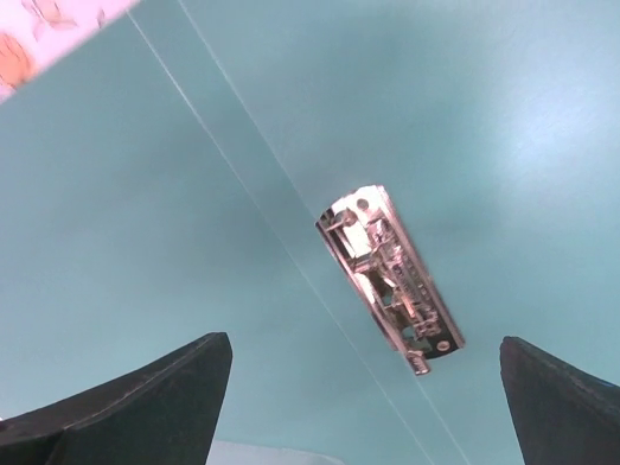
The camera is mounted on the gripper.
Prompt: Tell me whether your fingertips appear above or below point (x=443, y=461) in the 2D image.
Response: above

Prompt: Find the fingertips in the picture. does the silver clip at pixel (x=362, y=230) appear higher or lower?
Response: higher

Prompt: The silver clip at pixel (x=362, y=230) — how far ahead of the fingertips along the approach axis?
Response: 80 mm

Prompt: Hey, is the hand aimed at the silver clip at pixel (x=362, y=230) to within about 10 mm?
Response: no

